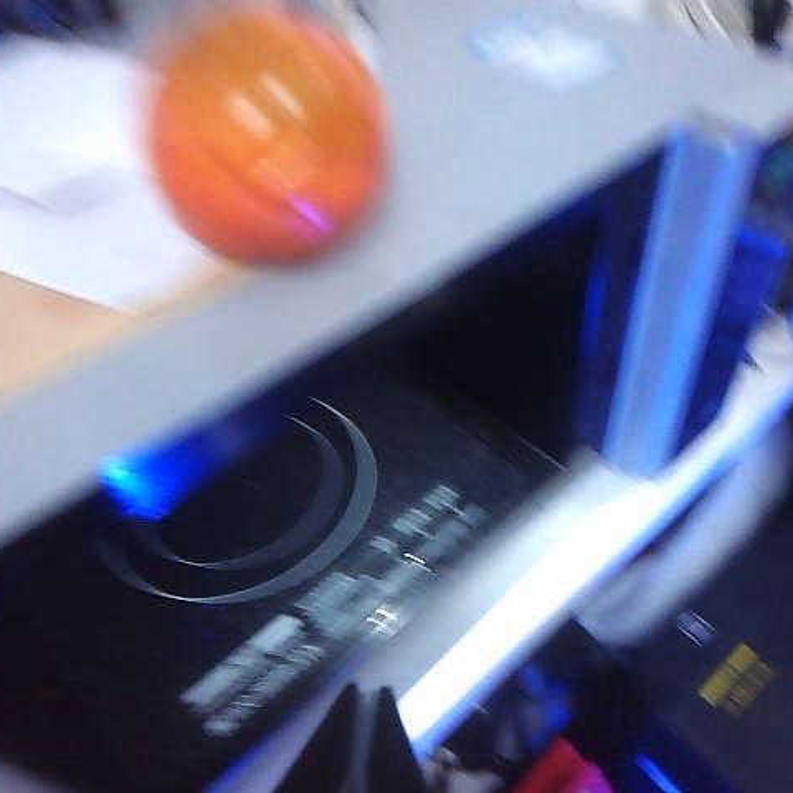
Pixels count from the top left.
If the small shiny orange at (266, 111) is ranked as less distant from the camera than the black induction cooktop at (123, 651), is that ranking wrong or correct?
Answer: correct
If the black induction cooktop at (123, 651) were exchanged with the small shiny orange at (266, 111), would the black induction cooktop at (123, 651) have to travel leftward in the camera's view?
Answer: no
For a vector drawn from the small shiny orange at (266, 111) to the black induction cooktop at (123, 651) in image coordinates, does its horizontal component point left or right?
Answer: left
